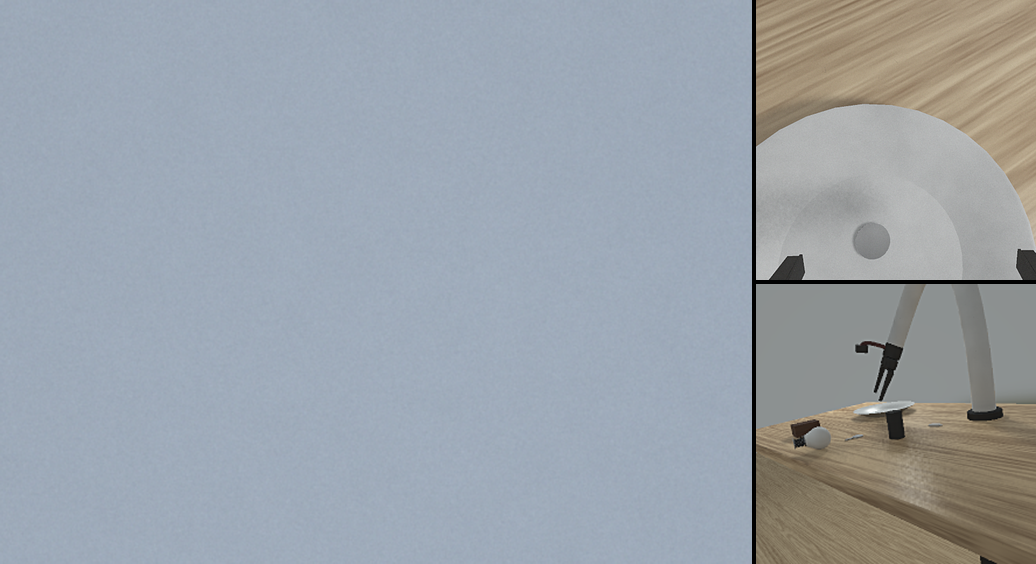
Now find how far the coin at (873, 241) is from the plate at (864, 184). About 4.0 centimetres, straight-line.
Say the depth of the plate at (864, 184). Maybe 21.1 centimetres.
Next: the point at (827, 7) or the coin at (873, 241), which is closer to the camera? Looks like the coin at (873, 241).
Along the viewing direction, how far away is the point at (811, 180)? Somewhere near 20.3 centimetres.
